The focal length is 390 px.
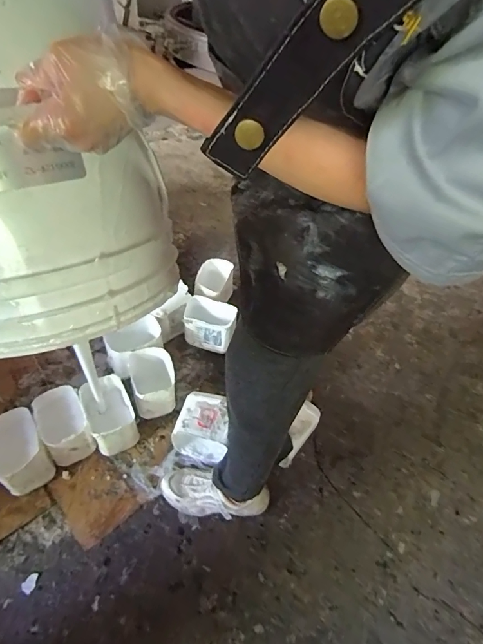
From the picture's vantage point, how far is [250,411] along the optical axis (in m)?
0.662

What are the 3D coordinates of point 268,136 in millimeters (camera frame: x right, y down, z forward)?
(15, -99, 209)

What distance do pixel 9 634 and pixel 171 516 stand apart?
1.178ft

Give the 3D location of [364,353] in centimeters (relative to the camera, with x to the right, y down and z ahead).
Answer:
(40.0, 10.1, 127.1)

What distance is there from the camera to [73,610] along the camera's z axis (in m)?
0.792

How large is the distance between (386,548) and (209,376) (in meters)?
0.629

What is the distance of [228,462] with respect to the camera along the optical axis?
815 millimetres

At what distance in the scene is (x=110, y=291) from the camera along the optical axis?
43.1 cm

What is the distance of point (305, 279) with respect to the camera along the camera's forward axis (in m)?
0.482

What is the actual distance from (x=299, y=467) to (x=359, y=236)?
780 mm

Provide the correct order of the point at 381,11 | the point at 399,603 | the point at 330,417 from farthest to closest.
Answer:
the point at 330,417
the point at 399,603
the point at 381,11

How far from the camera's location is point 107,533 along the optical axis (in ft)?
2.908

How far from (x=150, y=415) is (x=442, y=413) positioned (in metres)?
0.865

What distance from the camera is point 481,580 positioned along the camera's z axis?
0.862m

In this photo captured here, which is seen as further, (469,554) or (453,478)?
(453,478)

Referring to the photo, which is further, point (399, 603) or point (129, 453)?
point (129, 453)

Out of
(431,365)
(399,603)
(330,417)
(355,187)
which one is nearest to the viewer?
(355,187)

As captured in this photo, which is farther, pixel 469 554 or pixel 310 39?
pixel 469 554

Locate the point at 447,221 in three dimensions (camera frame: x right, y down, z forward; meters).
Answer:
(0.118, -0.058, 0.225)

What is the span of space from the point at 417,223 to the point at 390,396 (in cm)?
104.6

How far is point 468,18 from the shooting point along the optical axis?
0.538ft

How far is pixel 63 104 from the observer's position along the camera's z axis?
0.311 m

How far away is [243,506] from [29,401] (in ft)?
2.118
